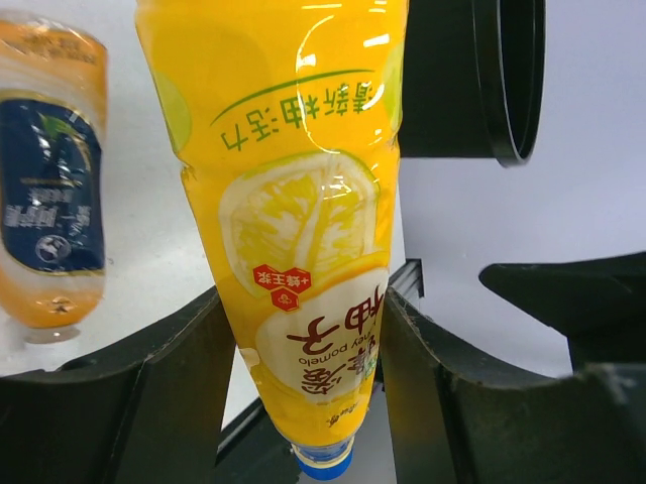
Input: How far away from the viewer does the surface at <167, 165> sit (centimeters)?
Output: 36.0 centimeters
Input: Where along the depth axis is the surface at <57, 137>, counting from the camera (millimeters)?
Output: 234 millimeters
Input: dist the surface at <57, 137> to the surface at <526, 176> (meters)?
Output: 0.688 meters
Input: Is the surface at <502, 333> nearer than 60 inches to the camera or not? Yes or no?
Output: yes
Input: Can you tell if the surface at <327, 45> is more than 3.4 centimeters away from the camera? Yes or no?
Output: yes
